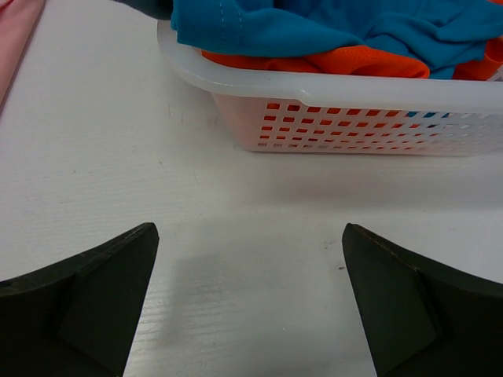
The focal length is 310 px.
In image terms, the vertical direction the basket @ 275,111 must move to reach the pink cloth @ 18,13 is up.
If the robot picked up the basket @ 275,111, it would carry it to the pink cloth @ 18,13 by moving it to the left in the frame.
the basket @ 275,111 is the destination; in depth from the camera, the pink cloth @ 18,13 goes closer
